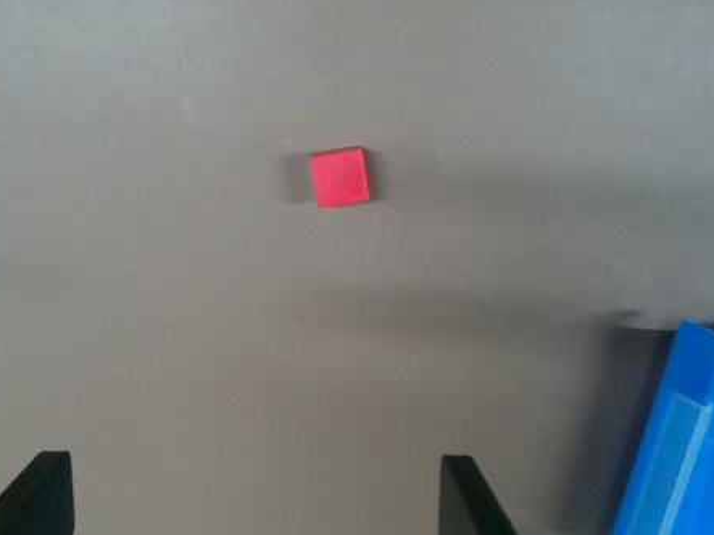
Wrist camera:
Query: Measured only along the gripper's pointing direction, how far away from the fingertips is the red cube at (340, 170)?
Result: Roughly 259 millimetres.
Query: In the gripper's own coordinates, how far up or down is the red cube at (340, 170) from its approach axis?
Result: 98 millimetres up.
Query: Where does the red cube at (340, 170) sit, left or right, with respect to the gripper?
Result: Right!
